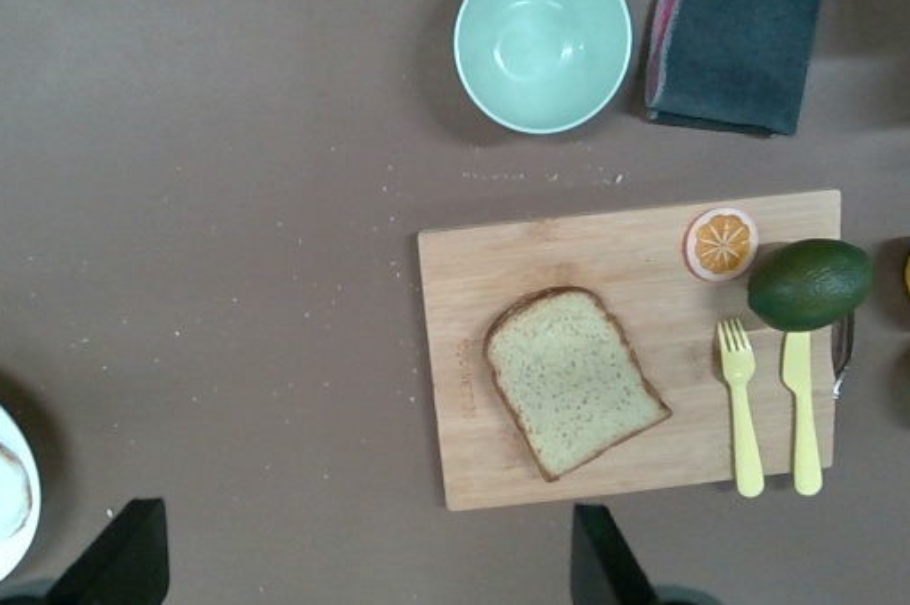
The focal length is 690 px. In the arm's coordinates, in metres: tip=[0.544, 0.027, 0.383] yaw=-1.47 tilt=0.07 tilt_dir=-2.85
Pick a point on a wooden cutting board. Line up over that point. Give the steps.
Wooden cutting board: pixel (624, 257)
Where the gripper would land: (395, 254)
Error right in the image ≈ 0.178 m
Error up in the image ≈ -0.003 m
Image right, in the arm's axes = (cos(yaw), sin(yaw)) = (cos(-1.47), sin(-1.47)) = (0.101, -0.995)
Image up, in the arm's axes = (-sin(yaw), cos(yaw)) = (0.995, 0.101)
Move = error right × image right + error up × image up = 0.178 × (0.101, -0.995) + (-0.003) × (0.995, 0.101) = (0.015, -0.177) m
New position = tip + move = (0.544, 0.027) + (0.015, -0.177) = (0.559, -0.150) m
Length of the move = √(0.015² + (-0.177)²) = 0.178 m
Lined up to begin with (within 0.02 m)? 0.178 ≥ 0.02, so no
